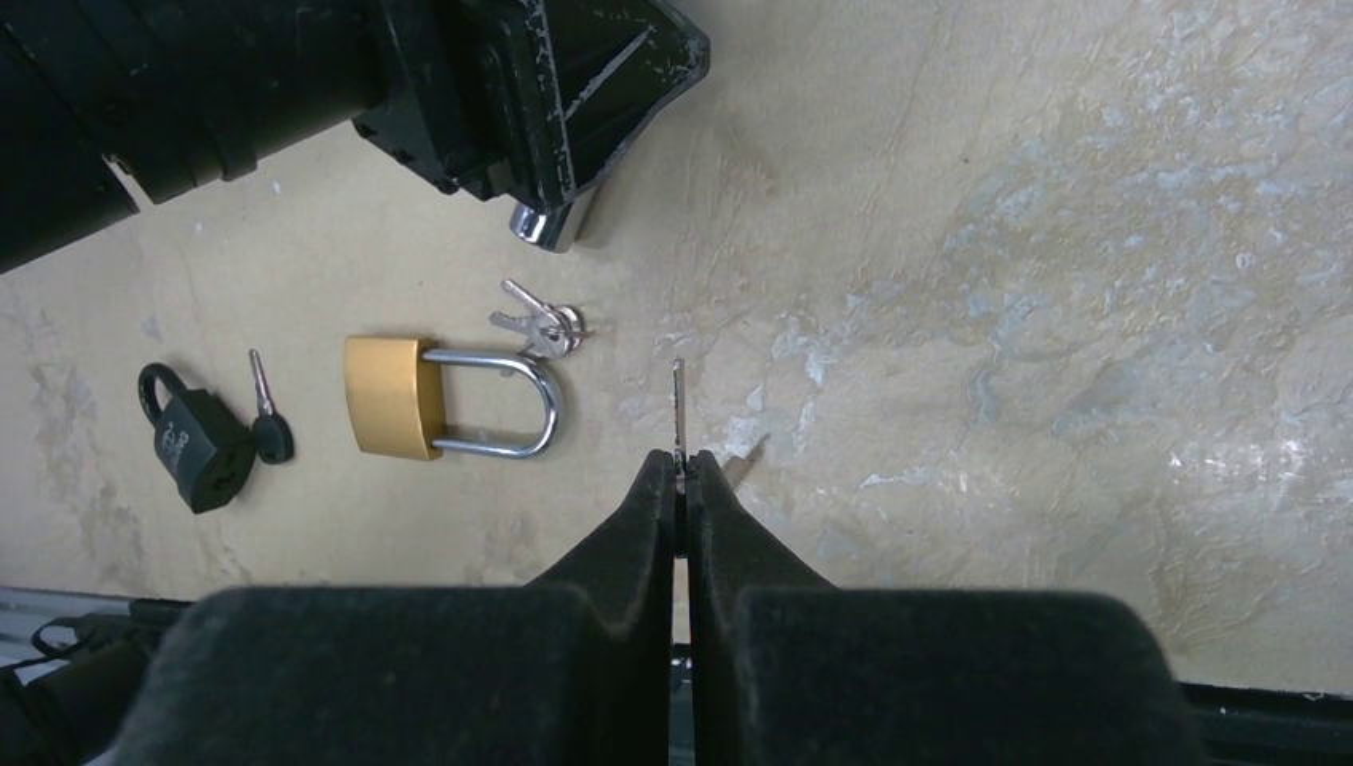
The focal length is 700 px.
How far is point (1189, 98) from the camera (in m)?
0.184
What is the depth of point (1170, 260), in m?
0.194
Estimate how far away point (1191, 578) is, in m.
0.208
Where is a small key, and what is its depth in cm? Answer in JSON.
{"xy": [275, 442], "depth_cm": 37.6}
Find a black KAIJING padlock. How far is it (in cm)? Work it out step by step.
Pixel: (205, 446)
Edge pixels: (156, 363), (234, 495)
Span in pixels = √((234 - 156)² + (495 - 363)²) = 153 px
True span ≈ 8.8 cm
Distance from the camera = focal length · true span / span in pixels = 700 · 8.8 / 153 = 40.3 cm
